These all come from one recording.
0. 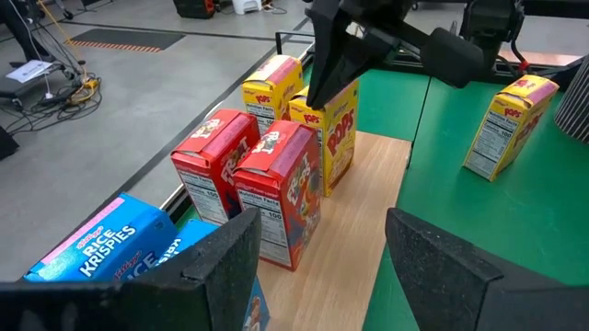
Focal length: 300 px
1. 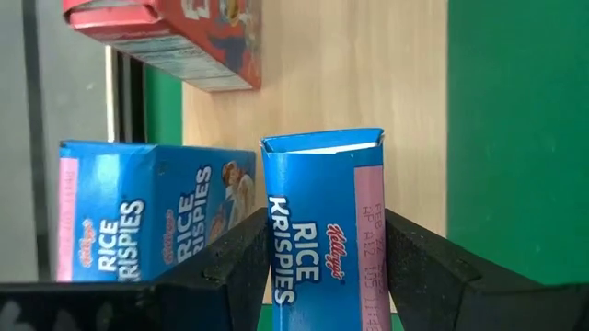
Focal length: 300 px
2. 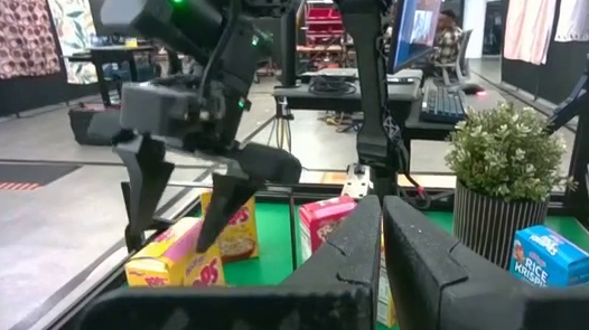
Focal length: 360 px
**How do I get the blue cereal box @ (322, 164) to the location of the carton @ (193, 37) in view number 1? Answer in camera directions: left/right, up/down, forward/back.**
left 5.2 centimeters, up 5.6 centimeters, forward 4.3 centimeters

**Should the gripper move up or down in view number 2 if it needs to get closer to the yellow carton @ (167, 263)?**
down

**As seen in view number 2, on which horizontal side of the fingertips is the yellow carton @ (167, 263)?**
left

